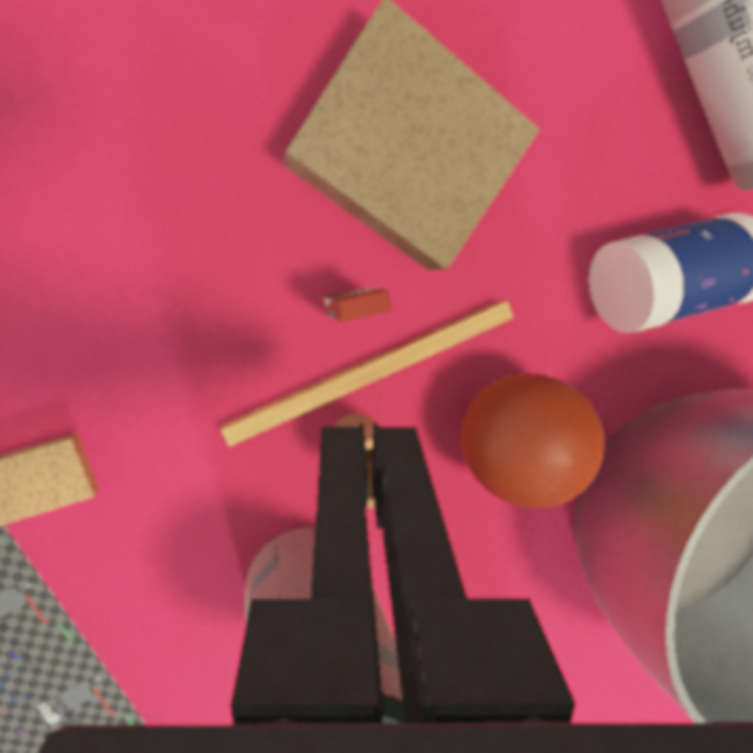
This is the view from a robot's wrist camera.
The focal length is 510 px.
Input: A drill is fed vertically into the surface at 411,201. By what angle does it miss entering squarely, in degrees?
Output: 0°
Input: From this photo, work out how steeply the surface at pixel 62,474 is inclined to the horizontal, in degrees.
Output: 0°
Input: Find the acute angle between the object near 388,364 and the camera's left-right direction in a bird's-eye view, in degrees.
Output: 22°
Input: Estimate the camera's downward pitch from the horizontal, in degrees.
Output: 73°
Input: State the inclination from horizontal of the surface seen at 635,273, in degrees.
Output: 90°
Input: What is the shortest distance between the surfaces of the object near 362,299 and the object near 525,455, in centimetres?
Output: 7 centimetres
